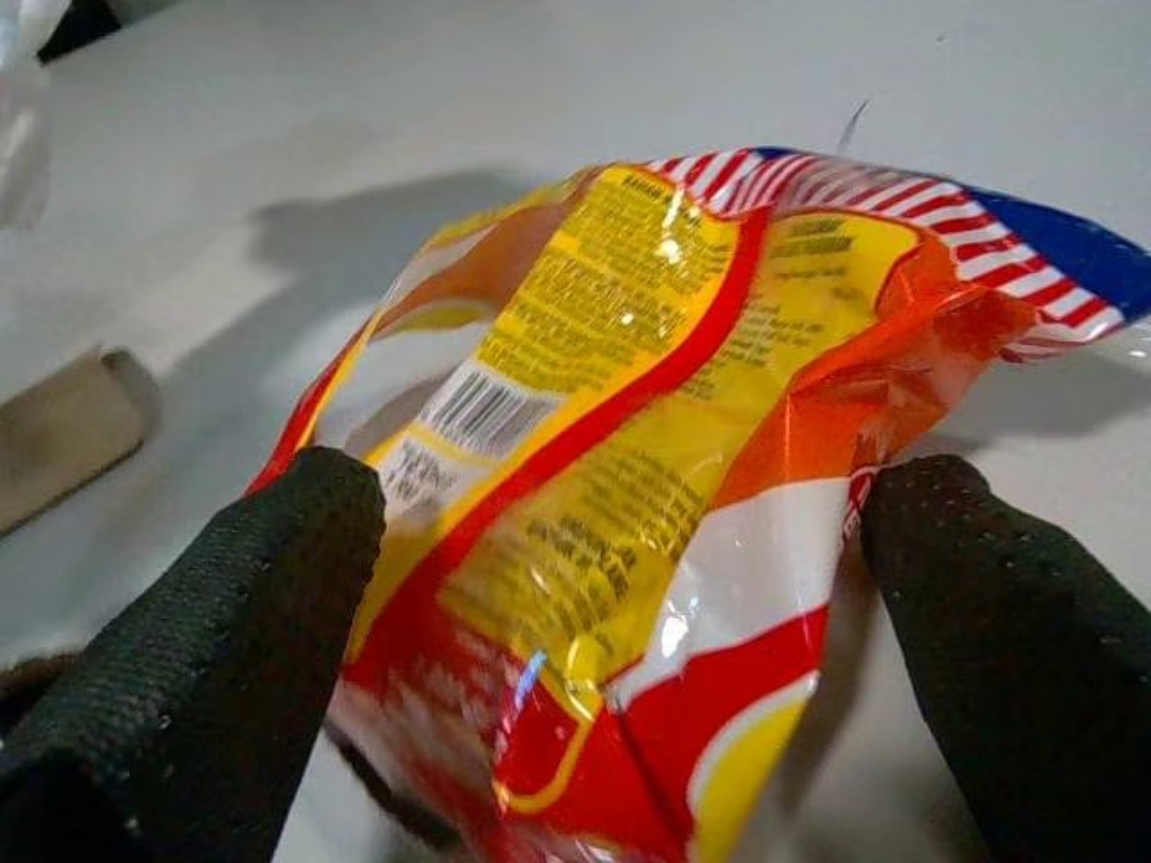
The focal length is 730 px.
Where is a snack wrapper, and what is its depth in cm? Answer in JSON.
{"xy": [628, 470], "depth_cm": 9.4}
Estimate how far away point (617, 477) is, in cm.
9.4
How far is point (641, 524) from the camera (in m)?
0.088
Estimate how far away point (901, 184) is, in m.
0.110
